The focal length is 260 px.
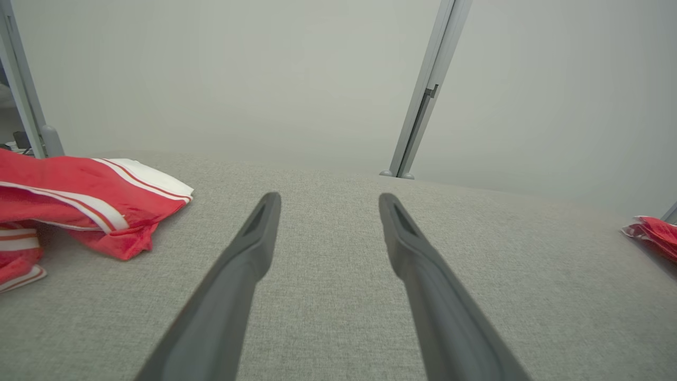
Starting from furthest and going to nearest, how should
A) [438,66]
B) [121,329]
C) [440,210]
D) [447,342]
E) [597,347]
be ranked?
[438,66]
[440,210]
[597,347]
[121,329]
[447,342]

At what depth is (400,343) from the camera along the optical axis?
20.2 cm

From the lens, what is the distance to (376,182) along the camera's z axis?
439 millimetres

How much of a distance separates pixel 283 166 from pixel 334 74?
1.058ft

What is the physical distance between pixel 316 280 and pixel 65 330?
0.611ft

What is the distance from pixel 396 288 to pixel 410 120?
22.00 inches

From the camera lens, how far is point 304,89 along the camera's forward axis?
65.5 centimetres

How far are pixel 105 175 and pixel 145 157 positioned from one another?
0.173m

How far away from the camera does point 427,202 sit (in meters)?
0.398

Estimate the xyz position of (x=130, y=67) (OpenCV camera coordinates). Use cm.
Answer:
(-50.8, -28.9, 61.3)

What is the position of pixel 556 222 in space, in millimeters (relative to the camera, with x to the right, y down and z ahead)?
(364, 63, 418)

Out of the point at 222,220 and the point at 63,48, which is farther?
the point at 63,48

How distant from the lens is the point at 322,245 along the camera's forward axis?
0.908ft

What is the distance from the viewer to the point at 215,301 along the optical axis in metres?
0.061

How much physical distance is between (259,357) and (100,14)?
798 mm

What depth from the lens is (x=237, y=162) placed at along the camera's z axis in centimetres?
42.8

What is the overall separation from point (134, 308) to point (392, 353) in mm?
201

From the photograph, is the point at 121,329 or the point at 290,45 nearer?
the point at 121,329

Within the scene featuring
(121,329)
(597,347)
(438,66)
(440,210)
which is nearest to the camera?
(121,329)

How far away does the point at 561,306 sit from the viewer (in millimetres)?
257

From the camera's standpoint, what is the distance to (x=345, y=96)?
26.22 inches

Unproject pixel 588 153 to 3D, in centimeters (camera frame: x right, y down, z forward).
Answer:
(77.8, -9.6, 76.5)
